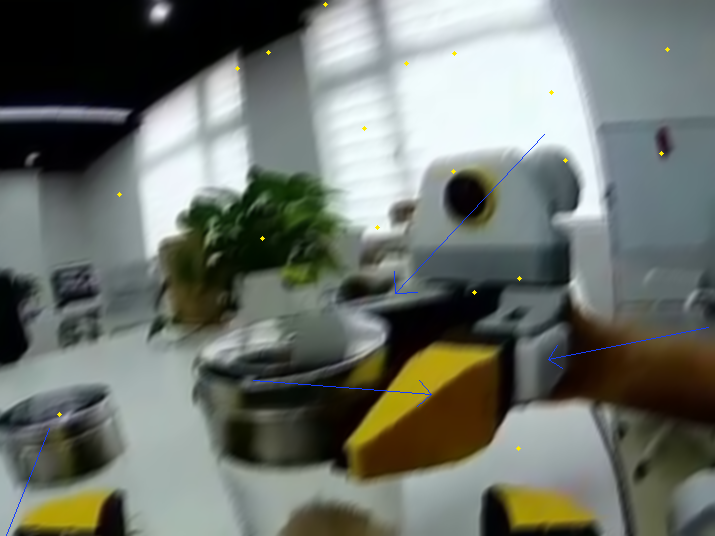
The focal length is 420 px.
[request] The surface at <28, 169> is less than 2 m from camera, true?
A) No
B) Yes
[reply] A
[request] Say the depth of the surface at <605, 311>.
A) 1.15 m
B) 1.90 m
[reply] B
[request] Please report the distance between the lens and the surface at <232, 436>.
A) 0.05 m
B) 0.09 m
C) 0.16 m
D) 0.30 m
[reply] B
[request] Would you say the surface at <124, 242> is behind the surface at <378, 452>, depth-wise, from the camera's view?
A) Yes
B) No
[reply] A
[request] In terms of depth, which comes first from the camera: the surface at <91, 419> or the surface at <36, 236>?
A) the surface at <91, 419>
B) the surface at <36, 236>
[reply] A
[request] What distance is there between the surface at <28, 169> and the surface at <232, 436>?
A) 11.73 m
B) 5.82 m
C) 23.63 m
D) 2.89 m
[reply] B
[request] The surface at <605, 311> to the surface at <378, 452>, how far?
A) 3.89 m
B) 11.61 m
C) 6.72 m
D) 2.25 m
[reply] D
